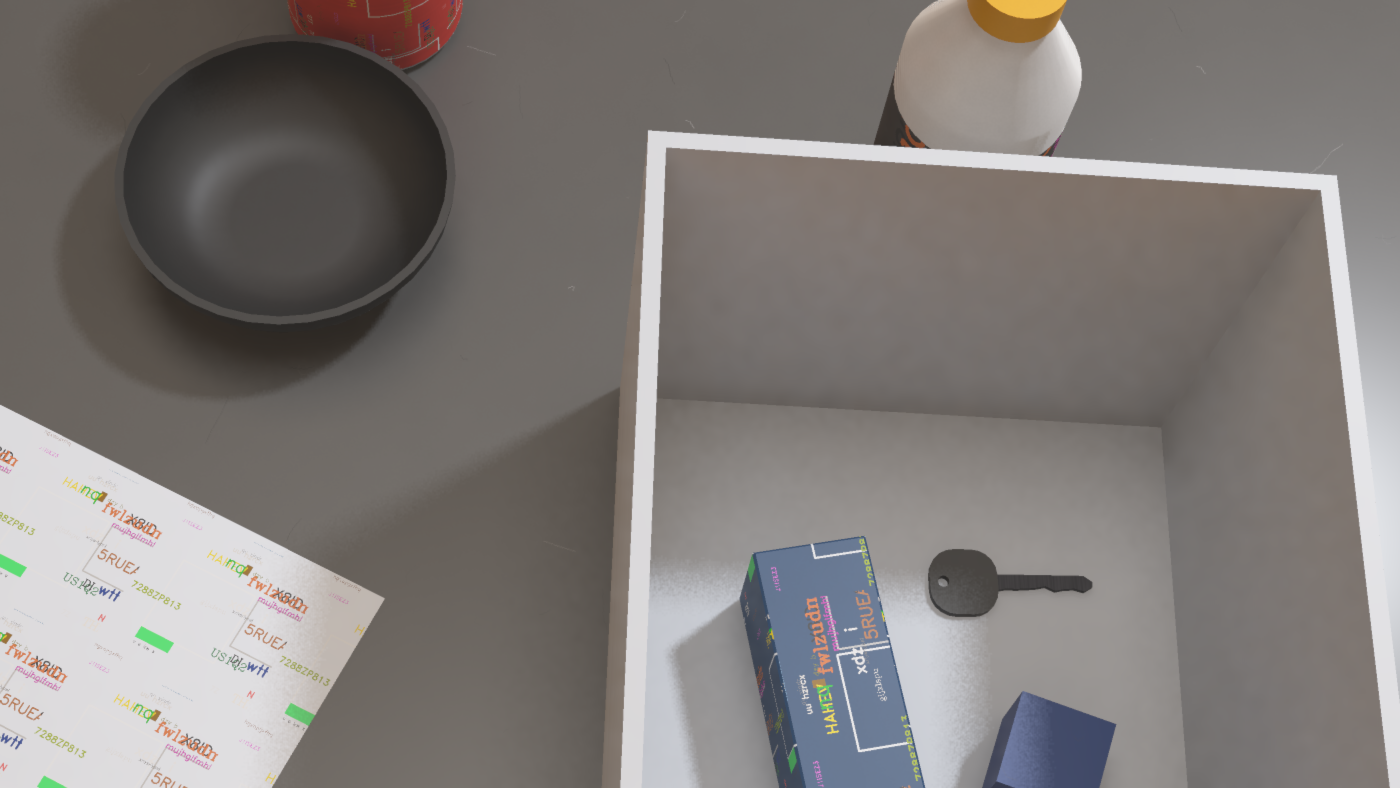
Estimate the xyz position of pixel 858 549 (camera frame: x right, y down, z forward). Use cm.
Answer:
(5.1, 5.0, 68.6)

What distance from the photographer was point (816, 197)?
2.049ft

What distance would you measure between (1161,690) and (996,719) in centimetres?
5.9

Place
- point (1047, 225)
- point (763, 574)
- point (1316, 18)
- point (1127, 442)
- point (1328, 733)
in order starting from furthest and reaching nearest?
point (1316, 18) > point (1127, 442) > point (763, 574) > point (1047, 225) > point (1328, 733)

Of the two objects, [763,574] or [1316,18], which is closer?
[763,574]

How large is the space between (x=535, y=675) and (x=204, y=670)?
0.109 meters

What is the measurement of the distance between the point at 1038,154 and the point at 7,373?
1.188 ft

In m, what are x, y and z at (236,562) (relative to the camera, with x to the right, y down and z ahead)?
(-0.156, 0.057, 0.717)

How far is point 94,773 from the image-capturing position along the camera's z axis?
26.89 inches

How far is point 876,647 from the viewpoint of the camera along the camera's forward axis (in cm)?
67.2

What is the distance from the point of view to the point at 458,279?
77.0 cm

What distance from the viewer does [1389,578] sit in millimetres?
749

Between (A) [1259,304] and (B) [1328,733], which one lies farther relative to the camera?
(A) [1259,304]

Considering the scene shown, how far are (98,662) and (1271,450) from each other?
0.382 meters

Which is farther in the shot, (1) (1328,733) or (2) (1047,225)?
(2) (1047,225)

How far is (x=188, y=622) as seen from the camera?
0.707 meters

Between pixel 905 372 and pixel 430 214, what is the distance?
0.586 feet

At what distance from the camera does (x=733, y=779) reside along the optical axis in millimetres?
696

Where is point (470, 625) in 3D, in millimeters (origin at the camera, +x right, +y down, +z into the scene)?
(-77, 78, 715)

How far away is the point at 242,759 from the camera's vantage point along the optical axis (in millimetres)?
689

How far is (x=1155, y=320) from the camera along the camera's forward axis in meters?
0.689

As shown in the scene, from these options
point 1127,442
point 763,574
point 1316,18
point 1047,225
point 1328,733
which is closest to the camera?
point 1328,733

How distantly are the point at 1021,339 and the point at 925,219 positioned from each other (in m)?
0.087
